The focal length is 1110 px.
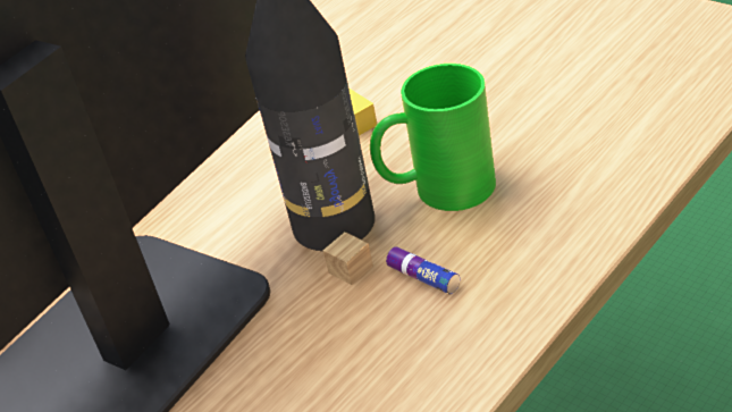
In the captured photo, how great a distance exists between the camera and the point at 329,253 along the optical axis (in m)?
0.933

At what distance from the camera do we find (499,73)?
114.7cm

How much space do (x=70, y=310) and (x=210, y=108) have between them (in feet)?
0.690

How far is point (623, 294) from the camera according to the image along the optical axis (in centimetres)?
197.1

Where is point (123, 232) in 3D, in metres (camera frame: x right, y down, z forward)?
(-0.184, 0.020, 0.849)

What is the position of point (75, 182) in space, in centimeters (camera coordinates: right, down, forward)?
(-20.6, -1.7, 79.5)

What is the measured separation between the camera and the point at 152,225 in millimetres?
1045

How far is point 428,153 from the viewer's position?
957 millimetres

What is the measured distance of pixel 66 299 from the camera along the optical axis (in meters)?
0.969

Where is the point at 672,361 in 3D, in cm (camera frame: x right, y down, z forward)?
(50.9, 25.8, 183.7)

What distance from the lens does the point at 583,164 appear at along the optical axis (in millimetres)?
1012

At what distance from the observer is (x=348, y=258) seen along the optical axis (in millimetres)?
924

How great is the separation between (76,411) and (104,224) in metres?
0.152

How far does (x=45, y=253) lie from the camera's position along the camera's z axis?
2.705 feet
